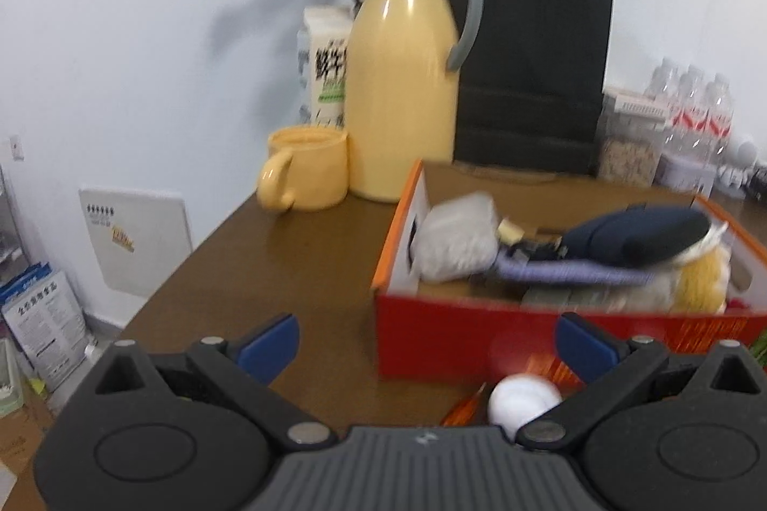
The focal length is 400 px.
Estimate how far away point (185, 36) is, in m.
0.65
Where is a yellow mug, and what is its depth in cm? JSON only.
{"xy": [303, 174], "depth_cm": 42.8}
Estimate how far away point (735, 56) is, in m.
0.58
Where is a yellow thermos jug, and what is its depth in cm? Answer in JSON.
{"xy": [405, 50], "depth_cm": 41.0}
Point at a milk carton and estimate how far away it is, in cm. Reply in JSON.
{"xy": [321, 40], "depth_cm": 48.1}
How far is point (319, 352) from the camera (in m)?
0.25
